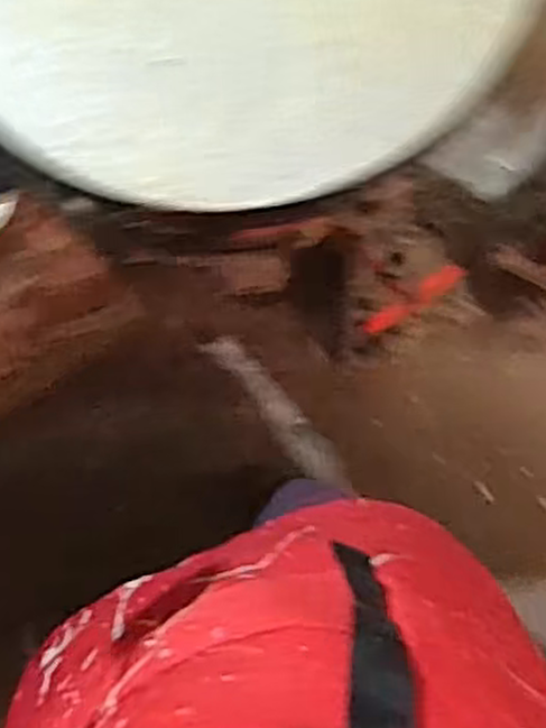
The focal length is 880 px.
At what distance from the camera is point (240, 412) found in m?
1.403

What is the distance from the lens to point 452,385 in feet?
4.546

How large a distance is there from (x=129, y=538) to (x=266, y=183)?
998 mm

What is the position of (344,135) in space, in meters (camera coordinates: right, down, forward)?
(0.040, -0.130, 0.491)

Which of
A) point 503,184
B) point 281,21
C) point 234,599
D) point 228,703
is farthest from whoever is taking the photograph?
point 503,184

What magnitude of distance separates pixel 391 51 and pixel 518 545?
42.76 inches

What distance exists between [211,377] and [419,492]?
378 millimetres

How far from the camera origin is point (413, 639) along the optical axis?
0.509 meters

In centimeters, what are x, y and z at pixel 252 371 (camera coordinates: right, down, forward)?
(-3.3, 1.0, 139.4)

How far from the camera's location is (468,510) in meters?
1.422

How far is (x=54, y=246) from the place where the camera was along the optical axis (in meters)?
0.716

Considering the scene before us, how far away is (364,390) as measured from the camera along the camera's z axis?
4.491ft

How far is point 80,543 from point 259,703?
100.5cm

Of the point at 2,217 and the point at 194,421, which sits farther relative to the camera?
the point at 194,421

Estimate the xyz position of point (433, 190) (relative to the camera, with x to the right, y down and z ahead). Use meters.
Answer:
(0.246, -0.269, 1.349)

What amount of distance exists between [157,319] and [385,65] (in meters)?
0.899

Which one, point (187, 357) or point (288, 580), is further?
point (187, 357)

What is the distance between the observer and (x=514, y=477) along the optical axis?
140.9 centimetres

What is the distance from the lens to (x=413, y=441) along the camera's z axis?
1400 millimetres

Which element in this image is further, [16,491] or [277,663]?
[16,491]

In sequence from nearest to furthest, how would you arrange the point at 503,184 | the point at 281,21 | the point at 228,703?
the point at 228,703 < the point at 281,21 < the point at 503,184

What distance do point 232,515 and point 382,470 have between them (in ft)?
0.815

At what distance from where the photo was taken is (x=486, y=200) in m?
1.328
